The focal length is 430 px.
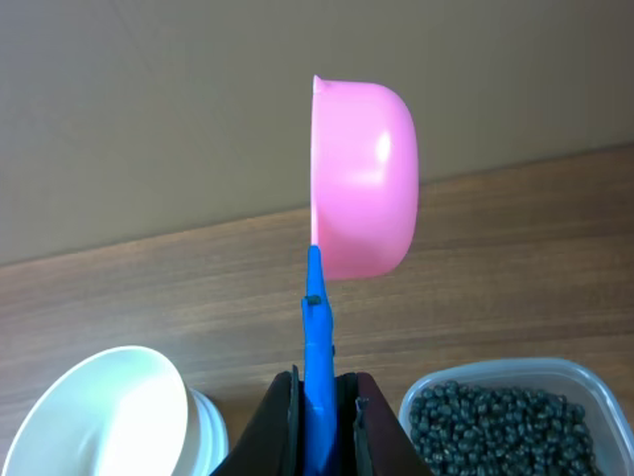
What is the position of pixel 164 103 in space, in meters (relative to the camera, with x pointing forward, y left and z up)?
(0.499, 0.177, 0.156)

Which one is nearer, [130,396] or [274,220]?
[130,396]

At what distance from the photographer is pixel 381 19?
0.426m

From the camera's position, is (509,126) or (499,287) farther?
(509,126)

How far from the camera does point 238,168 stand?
572 millimetres

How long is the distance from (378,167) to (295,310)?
1.308 ft

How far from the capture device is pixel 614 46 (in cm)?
44.4

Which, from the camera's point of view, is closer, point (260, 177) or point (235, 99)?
point (235, 99)

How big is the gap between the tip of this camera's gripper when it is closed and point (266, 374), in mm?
397

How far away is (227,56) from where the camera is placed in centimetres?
45.6

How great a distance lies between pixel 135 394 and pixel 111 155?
0.988ft

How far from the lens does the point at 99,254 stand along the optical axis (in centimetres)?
66.9

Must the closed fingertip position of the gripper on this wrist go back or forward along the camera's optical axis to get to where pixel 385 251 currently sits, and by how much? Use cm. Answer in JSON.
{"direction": "forward", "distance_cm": 4.3}

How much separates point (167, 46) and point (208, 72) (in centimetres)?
4.7

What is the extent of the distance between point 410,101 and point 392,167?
398 millimetres

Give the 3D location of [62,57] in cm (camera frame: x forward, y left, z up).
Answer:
(45.7, 27.0, 19.2)

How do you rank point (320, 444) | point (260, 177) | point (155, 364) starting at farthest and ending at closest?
point (260, 177) > point (155, 364) > point (320, 444)

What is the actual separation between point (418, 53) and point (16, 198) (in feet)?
1.881

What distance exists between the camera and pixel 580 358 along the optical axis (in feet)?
1.294

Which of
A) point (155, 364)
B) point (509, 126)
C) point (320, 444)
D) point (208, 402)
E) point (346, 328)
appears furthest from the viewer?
point (509, 126)

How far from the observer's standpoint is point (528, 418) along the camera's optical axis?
34.0 cm

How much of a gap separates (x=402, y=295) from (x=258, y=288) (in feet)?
0.597

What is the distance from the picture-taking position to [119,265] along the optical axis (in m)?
0.642

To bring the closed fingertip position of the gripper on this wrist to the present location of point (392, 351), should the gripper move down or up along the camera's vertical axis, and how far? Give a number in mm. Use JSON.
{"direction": "down", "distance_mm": 84}

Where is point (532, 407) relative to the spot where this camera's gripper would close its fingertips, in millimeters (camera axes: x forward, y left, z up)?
(251, -176, -105)

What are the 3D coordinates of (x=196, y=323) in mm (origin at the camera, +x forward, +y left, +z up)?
(538, 150, -106)

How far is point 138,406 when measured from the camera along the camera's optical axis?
0.435 m
